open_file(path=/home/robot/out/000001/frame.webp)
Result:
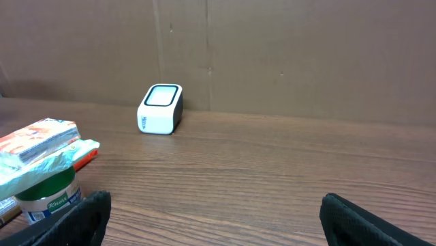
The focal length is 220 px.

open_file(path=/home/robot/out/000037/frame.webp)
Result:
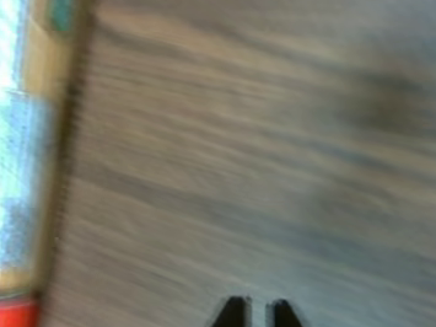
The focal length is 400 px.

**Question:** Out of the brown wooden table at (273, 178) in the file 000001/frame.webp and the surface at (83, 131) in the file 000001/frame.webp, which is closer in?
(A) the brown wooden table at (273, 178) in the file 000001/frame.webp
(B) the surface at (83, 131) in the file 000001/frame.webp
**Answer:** (A) the brown wooden table at (273, 178) in the file 000001/frame.webp

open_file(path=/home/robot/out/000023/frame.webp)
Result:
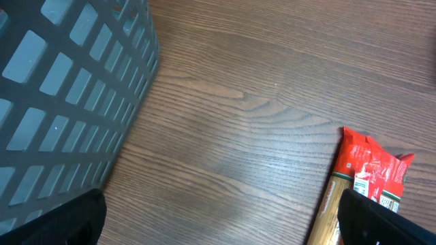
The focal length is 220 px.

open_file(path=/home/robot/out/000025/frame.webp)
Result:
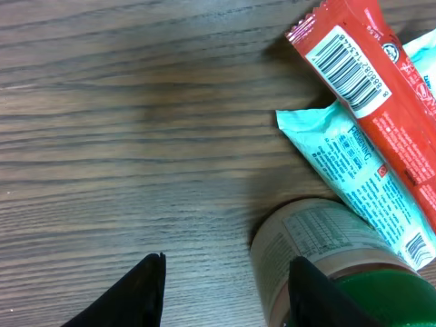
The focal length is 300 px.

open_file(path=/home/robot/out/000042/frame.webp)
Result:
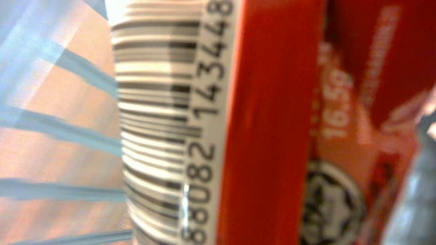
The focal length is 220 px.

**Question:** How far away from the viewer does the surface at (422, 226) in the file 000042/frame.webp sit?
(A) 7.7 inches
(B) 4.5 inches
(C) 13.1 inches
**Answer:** (A) 7.7 inches

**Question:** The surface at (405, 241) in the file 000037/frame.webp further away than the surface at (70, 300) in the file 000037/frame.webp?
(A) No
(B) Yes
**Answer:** (A) No

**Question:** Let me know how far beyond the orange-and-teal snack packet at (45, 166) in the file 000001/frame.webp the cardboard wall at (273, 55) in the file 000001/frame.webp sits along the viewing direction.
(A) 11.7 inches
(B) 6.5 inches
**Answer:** (A) 11.7 inches

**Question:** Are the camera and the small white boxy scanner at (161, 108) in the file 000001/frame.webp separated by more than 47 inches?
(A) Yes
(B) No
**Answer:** (B) No

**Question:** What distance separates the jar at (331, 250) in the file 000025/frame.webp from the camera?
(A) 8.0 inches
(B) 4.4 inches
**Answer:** (B) 4.4 inches

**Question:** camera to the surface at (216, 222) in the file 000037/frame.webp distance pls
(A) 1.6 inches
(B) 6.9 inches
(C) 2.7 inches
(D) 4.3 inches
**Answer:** (B) 6.9 inches

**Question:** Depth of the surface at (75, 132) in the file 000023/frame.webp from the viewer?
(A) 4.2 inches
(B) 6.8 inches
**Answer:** (B) 6.8 inches

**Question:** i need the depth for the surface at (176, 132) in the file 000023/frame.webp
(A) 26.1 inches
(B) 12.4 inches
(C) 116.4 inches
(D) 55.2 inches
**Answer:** (B) 12.4 inches

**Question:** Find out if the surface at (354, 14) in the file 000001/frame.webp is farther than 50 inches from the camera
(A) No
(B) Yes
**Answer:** (A) No

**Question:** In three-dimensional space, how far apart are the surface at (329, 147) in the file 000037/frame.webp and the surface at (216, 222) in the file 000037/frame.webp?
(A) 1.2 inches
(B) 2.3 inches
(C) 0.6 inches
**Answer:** (B) 2.3 inches

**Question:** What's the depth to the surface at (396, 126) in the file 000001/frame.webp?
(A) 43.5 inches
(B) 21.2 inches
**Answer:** (B) 21.2 inches

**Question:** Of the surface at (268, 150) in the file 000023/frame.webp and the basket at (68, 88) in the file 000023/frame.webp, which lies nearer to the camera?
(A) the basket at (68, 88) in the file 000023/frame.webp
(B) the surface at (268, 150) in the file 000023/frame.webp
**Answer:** (A) the basket at (68, 88) in the file 000023/frame.webp

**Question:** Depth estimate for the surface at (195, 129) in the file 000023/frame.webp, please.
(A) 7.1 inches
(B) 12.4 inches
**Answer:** (B) 12.4 inches

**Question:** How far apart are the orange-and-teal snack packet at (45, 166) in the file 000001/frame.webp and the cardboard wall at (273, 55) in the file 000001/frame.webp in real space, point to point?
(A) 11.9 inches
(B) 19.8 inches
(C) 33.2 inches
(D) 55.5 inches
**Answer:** (B) 19.8 inches

